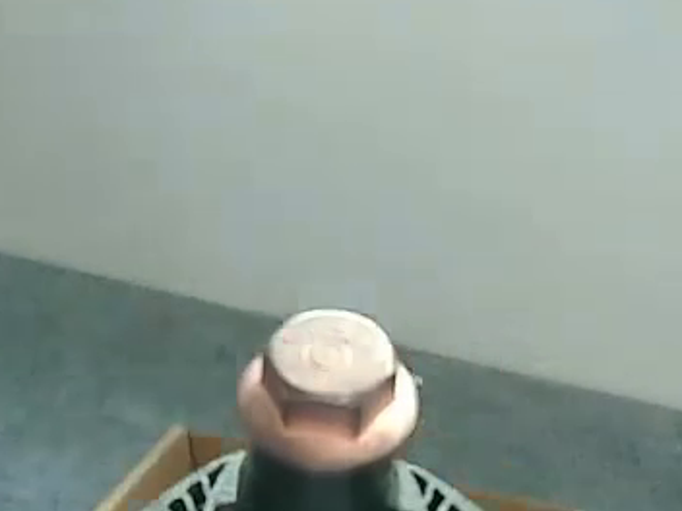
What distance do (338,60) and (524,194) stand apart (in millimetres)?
114

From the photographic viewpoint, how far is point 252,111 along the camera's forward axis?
1.558 feet

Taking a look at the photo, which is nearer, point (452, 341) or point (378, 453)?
point (378, 453)

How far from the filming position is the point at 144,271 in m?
0.551

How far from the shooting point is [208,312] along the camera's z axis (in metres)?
0.523

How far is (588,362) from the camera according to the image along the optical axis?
44.6cm

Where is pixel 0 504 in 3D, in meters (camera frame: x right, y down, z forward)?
(-0.143, 0.105, 0.366)

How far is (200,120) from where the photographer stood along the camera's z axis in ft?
1.614

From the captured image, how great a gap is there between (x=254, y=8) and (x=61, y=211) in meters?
0.197

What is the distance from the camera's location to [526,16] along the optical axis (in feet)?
1.302

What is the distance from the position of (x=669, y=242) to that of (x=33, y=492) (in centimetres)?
30.7

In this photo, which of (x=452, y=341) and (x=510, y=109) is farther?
(x=452, y=341)

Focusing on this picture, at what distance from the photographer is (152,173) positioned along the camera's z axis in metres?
0.519

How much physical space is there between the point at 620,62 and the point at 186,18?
0.734 feet

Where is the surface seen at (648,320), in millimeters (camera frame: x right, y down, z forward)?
(151, 32, 424)

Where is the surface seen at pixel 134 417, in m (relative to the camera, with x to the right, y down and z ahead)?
(-0.101, 0.079, 0.425)

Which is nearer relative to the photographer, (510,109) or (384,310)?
(510,109)

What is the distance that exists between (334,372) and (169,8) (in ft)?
1.361

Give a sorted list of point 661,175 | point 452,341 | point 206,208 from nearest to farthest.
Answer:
point 661,175, point 452,341, point 206,208

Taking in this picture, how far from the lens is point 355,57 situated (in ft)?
1.440

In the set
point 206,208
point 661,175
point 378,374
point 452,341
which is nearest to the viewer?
point 378,374

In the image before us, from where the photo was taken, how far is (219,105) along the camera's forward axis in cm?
48.2

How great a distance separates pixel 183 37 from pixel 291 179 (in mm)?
93
